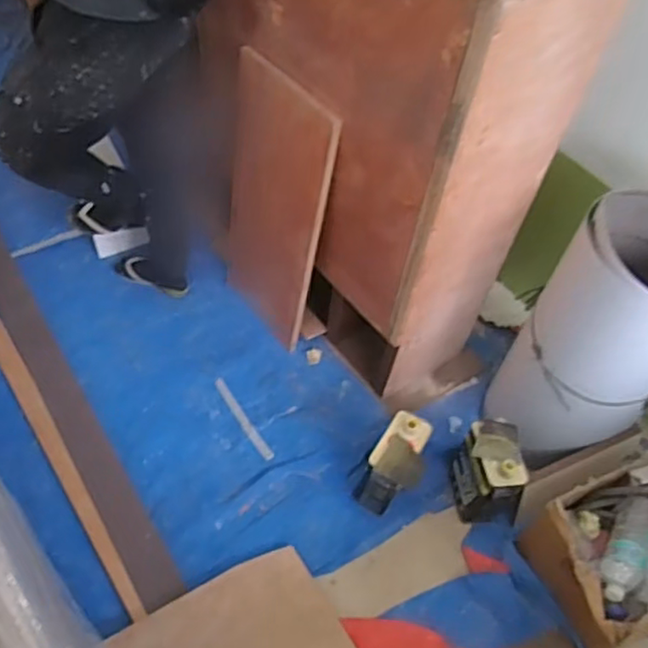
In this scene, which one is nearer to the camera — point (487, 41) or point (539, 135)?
point (487, 41)

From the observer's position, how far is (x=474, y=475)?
4.921ft

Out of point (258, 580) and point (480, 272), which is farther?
point (480, 272)

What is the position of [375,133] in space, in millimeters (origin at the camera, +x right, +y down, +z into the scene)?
(92, -365, 1316)

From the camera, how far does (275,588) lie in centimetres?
141.7

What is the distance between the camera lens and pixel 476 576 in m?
1.501

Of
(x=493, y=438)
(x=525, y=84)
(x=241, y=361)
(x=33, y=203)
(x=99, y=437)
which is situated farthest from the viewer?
(x=33, y=203)

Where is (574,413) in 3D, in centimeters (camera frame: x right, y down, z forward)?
(55.0, 20.9, 146.8)

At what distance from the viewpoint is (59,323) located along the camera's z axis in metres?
1.877

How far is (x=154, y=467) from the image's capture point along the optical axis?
161.6 cm

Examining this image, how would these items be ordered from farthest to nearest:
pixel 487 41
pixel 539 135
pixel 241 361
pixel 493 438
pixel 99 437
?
pixel 241 361 > pixel 99 437 > pixel 493 438 > pixel 539 135 > pixel 487 41

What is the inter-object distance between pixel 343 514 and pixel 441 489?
0.270 m

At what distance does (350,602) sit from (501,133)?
1057 millimetres

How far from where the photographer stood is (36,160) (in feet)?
5.040

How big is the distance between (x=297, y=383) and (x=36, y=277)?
37.13 inches

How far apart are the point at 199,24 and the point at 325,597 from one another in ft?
4.721

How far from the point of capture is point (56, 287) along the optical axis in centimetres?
197.2

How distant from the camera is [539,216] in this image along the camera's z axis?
192.2 cm

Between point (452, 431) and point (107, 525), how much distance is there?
938 mm

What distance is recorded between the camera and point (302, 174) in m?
1.527

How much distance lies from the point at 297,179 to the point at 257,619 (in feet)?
3.414

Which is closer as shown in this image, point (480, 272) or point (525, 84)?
point (525, 84)

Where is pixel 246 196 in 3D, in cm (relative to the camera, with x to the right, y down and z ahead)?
(-22.4, -34.4, 178.9)
